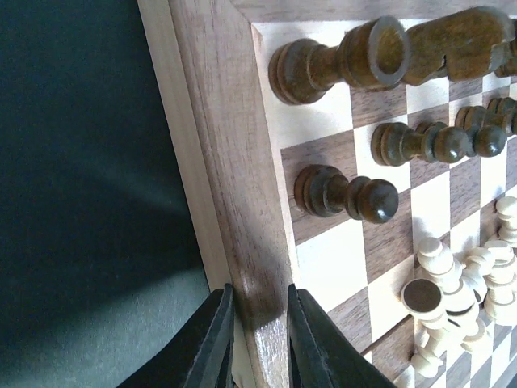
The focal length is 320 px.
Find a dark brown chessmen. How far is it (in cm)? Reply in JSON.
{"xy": [324, 193], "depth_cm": 8.7}
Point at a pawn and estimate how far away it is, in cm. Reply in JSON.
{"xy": [435, 141], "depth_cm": 9.4}
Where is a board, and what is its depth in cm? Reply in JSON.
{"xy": [245, 145], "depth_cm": 8.3}
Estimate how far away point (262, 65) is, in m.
0.082
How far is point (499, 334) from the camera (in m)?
0.218
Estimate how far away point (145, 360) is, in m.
0.103
